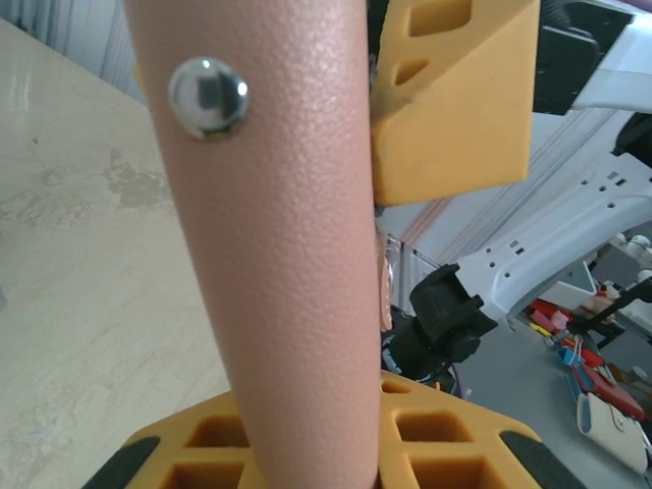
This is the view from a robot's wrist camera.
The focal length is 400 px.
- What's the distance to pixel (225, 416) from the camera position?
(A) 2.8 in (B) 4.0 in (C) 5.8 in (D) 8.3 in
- (A)
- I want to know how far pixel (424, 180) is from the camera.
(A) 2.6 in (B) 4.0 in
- (A)
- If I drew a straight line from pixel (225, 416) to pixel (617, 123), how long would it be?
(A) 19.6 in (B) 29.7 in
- (B)
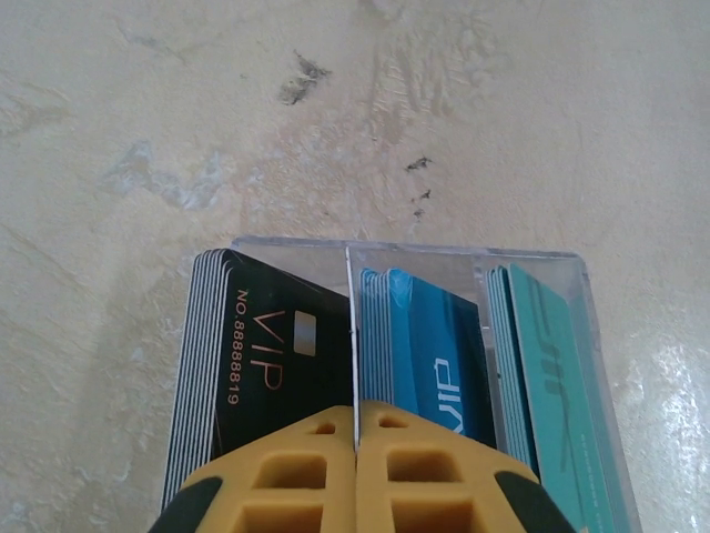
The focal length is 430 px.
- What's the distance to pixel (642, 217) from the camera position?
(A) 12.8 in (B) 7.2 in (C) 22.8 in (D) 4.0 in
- (B)
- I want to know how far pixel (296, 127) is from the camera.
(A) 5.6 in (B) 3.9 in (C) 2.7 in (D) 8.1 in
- (D)
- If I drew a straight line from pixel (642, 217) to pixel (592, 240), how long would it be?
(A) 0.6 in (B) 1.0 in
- (B)
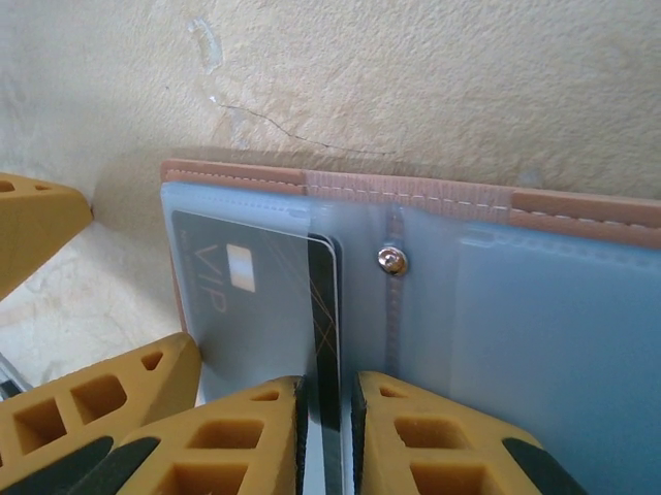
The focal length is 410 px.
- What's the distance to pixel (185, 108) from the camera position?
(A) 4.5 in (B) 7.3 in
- (A)
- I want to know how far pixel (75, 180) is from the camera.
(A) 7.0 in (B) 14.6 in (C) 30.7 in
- (A)
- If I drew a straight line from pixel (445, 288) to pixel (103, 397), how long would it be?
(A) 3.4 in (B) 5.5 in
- (A)
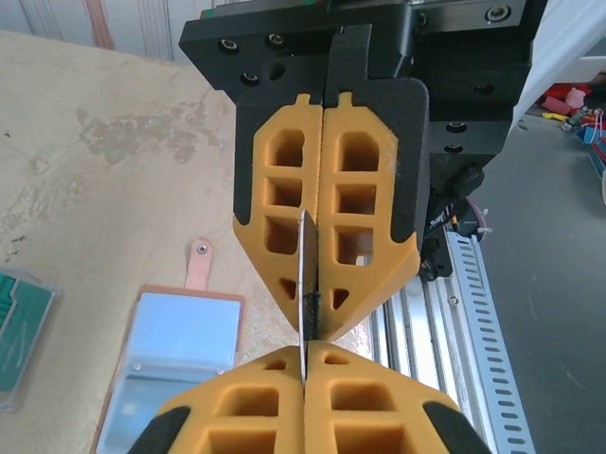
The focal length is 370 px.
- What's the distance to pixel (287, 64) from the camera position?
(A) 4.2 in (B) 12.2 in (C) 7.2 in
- (A)
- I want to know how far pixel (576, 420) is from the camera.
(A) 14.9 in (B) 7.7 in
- (A)
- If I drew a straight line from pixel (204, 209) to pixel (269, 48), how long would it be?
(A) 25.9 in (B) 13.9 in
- (B)
